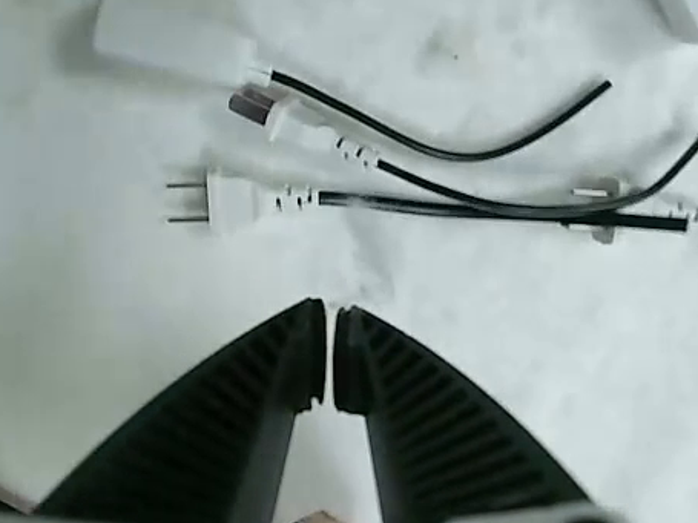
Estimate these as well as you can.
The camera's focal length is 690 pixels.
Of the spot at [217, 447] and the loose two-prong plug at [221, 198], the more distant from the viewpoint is the loose two-prong plug at [221, 198].
